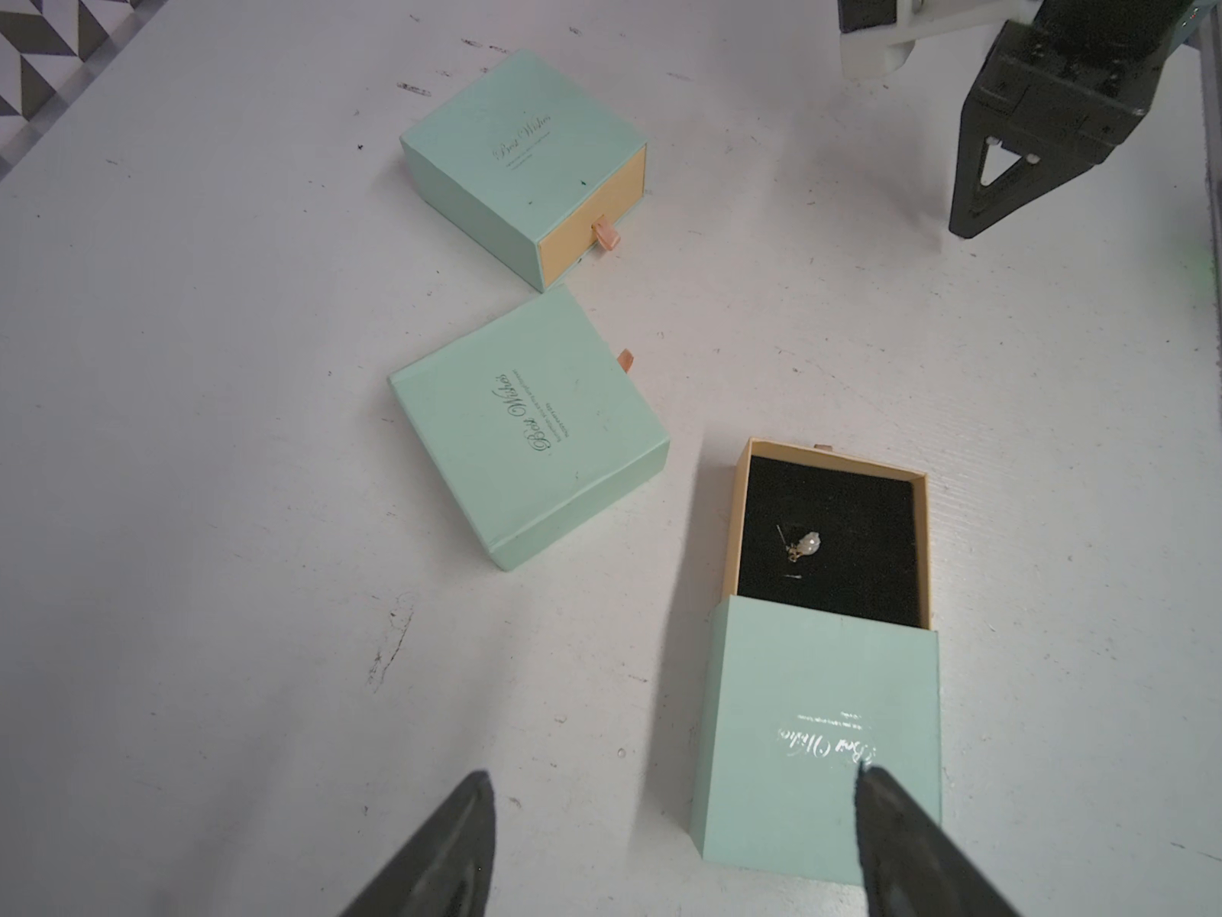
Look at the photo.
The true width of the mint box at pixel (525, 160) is 0.096m.
